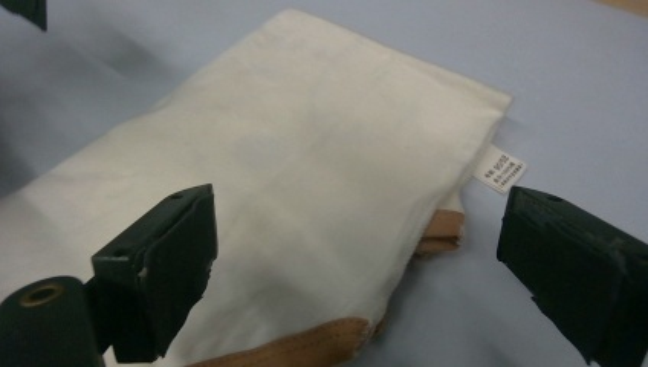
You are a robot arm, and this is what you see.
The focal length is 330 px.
Query: Not the pixel distance, the real one: how far is the white label seen at (502, 167) from the tan strap seen at (306, 344)? Tell me briefly.
Result: About 0.110 m, straight-line.
Query: Does point (382, 16) appear deeper in the image than the tan strap seen at (306, 344)?
Result: Yes
Query: Which object has the greater depth, the bag seen at (306, 167) or point (602, 250)? Tell me briefly.
Result: It would be the bag seen at (306, 167).
Query: Depth estimate for the white label seen at (502, 167), please. Tell me briefly.
Result: The depth is 0.145 m.
Query: Say the depth of point (141, 37). Tell me briefly.
Result: 0.203 m from the camera.
Query: Can you tell me whether point (223, 132) or point (301, 29) is closer to the camera? Tell me briefly.
Result: Point (223, 132) is closer.
Query: Estimate depth: point (257, 100). Tell me briefly.
Result: Maybe 0.159 m.
